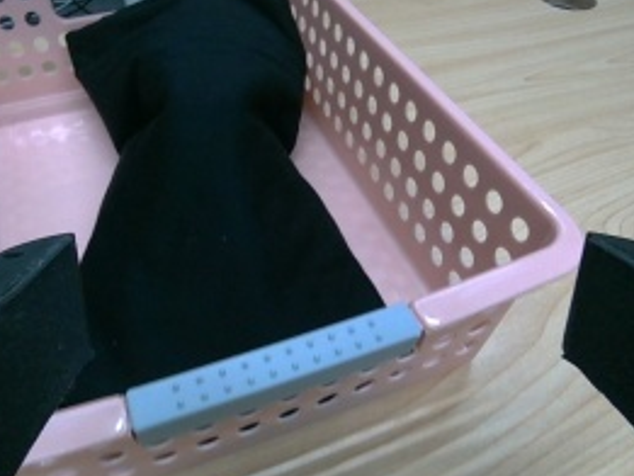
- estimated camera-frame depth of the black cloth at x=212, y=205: 206 millimetres
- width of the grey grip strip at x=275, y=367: 15 millimetres
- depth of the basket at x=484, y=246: 207 millimetres
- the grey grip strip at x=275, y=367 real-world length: 80 millimetres
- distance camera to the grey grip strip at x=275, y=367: 136 millimetres
